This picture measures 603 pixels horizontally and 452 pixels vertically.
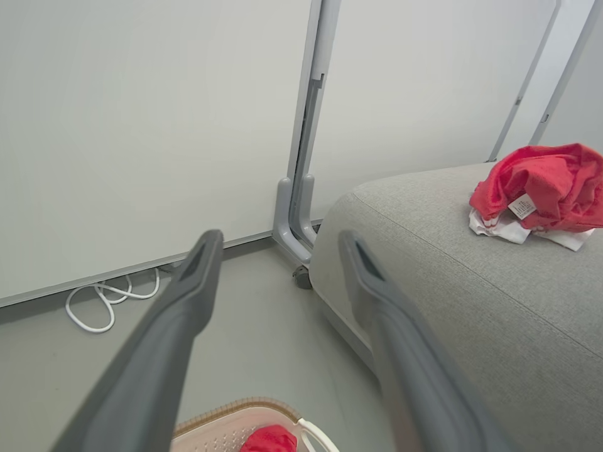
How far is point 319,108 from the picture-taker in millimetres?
761

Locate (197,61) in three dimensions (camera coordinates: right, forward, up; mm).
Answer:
(-190, 543, 302)

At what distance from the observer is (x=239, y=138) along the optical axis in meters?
0.672

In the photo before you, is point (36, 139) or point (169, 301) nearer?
point (169, 301)

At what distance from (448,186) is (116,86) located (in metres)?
0.609

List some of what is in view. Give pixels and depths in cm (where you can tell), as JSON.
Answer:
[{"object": "basket", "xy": [242, 408], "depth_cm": 38.4}, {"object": "clothing", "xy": [266, 440]}]

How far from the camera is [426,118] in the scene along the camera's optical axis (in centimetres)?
101.6

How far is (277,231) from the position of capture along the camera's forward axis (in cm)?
88.0

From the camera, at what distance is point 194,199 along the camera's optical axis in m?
0.681

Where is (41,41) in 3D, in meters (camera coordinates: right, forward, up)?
(-0.376, 0.404, 0.268)

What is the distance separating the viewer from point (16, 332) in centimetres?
57.2

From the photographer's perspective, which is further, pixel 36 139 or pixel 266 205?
pixel 266 205

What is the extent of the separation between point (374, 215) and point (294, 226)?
44.1cm

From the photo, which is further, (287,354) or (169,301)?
(287,354)

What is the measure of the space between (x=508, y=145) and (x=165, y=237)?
1489 mm

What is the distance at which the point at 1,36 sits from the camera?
14.83 inches

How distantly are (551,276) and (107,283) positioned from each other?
2.740 feet

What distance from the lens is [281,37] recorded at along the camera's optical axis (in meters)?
0.611
